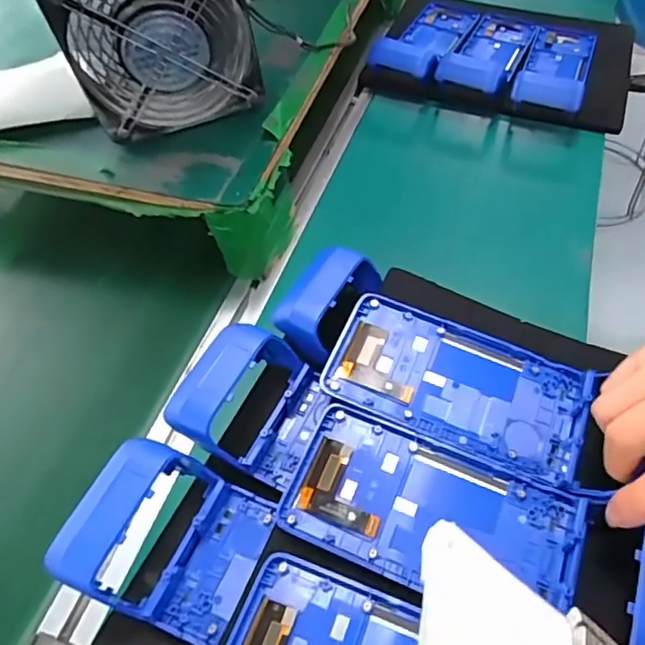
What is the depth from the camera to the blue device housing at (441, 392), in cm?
36.5
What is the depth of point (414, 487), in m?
0.314
